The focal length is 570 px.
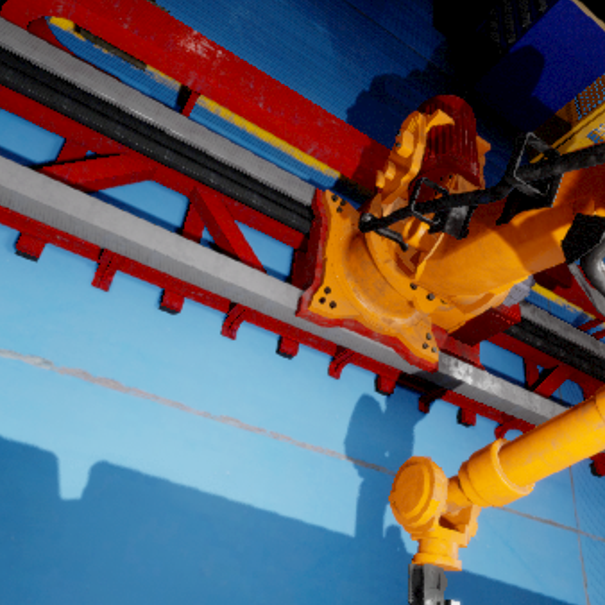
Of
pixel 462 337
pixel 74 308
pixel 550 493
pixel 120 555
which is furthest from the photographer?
pixel 550 493

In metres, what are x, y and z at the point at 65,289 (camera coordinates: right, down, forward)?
(-1.05, -0.05, 2.62)

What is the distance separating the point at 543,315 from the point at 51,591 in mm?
3268

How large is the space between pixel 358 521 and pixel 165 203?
1.95 metres

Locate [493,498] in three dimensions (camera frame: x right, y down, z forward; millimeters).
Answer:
(598, 614, 1728)

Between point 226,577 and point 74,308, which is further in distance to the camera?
point 74,308

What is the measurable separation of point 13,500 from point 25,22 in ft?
6.81

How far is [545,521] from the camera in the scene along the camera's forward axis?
3526 mm

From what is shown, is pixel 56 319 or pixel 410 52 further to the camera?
pixel 410 52

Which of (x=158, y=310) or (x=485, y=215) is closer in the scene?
(x=485, y=215)

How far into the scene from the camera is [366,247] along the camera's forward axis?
2.77 meters

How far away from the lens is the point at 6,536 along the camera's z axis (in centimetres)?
207

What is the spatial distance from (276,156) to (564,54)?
2.82 meters

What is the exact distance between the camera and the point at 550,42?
4.76m

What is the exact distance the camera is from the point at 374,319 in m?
2.86

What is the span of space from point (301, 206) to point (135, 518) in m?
1.84

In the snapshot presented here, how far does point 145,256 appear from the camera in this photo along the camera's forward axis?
100.0 inches

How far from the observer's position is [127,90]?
2.82 meters

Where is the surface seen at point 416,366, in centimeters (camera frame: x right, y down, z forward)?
(60, 34, 298)

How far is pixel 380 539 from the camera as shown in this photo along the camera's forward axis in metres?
2.85

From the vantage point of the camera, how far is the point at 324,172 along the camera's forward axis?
12.9ft

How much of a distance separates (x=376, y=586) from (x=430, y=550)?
1061 millimetres

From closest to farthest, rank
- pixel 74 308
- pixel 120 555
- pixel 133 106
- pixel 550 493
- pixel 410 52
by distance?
1. pixel 120 555
2. pixel 74 308
3. pixel 133 106
4. pixel 550 493
5. pixel 410 52
